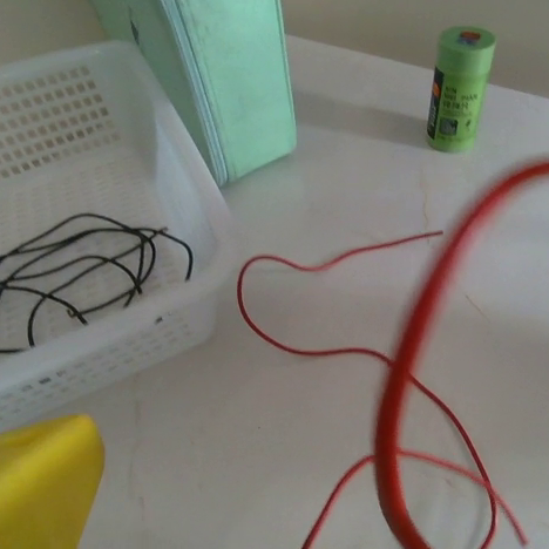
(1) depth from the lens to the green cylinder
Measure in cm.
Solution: 39.8 cm.
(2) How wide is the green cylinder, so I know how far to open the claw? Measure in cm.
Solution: 4.6 cm.
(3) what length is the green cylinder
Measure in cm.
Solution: 11.4 cm.
